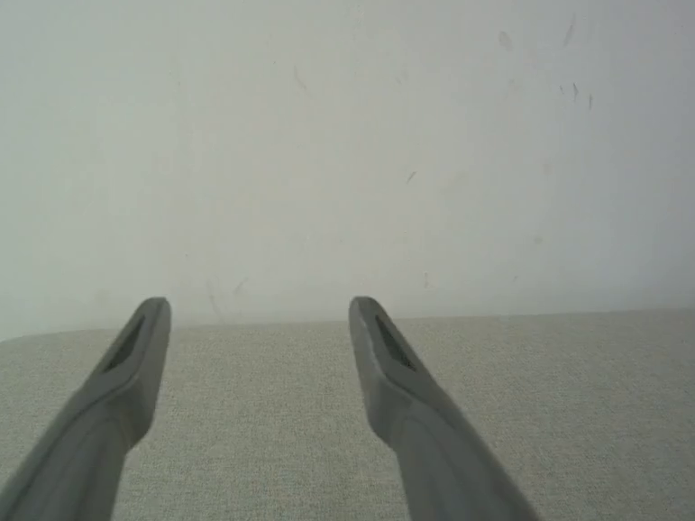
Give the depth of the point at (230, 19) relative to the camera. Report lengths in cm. Approx. 39.7 cm
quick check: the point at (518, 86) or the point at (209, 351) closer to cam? The point at (209, 351)
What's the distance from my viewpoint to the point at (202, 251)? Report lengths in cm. Approx. 48.9 cm
